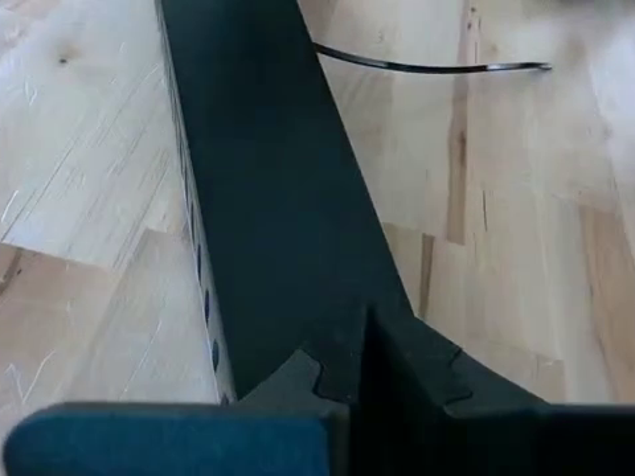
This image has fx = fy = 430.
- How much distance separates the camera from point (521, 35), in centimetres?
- 22.2 centimetres
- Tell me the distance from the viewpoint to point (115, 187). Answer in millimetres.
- 139 millimetres
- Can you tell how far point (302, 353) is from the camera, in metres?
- 0.073 metres
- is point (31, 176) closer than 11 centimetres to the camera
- Nope
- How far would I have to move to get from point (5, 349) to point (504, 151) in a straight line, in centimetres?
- 19.0 centimetres
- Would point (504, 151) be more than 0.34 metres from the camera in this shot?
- Nope
